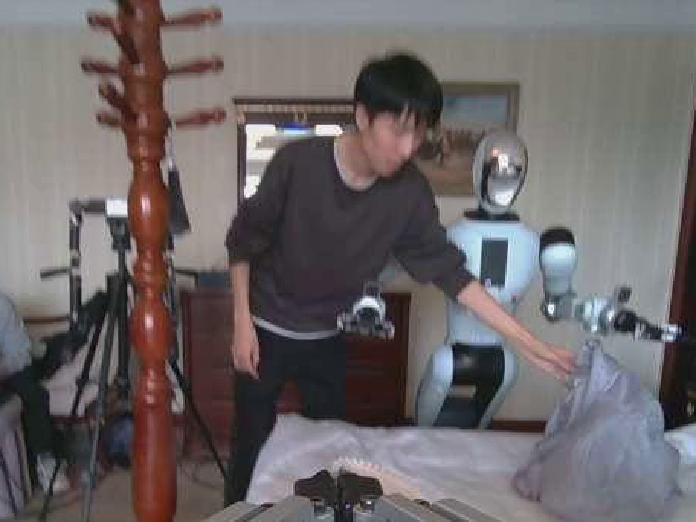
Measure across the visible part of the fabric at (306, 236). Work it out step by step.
Real span ≈ 57.5 cm
Endpoints: (230, 256), (434, 203)
Span in the image = √((434 − 230)² + (256 − 203)²) = 211 px
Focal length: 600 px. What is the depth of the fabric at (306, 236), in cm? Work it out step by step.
Depth = focal length × real span ÷ span in the image = 600 × 57.5 ÷ 211 = 163.5 cm
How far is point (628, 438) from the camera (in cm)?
124.9
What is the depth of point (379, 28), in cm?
325.5
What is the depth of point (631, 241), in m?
3.41
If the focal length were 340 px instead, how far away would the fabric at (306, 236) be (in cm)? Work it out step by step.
Depth = focal length × real span ÷ span in the image = 340 × 57.5 ÷ 211 = 92.7 cm
